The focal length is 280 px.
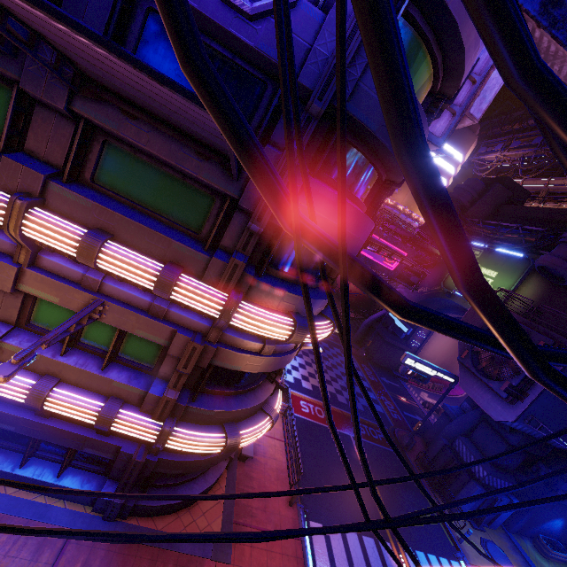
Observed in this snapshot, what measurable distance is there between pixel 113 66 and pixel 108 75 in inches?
66.6

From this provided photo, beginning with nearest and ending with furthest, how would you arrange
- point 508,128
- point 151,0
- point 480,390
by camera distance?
point 151,0 → point 480,390 → point 508,128

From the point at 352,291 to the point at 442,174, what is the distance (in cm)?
2830

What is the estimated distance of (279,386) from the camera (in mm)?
13297

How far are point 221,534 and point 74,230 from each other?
7.16 metres

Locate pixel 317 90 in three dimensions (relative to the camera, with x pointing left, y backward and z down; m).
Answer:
(-0.75, -6.27, -4.26)

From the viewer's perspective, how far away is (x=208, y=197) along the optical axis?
7.72 m

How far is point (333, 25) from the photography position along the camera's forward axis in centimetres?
606

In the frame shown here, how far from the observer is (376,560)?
1362 centimetres

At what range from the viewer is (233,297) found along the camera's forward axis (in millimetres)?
7359

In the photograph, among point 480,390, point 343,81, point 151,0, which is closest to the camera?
point 343,81

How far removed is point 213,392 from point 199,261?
4804 millimetres

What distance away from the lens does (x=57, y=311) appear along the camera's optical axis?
27.4 ft

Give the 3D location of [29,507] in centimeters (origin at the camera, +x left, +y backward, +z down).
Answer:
(818, -914, 721)

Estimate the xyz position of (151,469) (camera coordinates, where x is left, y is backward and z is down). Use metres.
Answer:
(4.41, -9.44, 6.18)

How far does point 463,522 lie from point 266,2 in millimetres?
25995

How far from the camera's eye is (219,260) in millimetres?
7445

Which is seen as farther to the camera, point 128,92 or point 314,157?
point 314,157

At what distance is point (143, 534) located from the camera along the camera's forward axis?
163 centimetres

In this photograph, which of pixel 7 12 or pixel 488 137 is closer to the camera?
pixel 7 12

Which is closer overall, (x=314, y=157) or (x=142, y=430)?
(x=314, y=157)

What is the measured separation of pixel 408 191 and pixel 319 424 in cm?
4975

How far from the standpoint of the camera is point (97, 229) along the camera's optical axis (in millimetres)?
6953
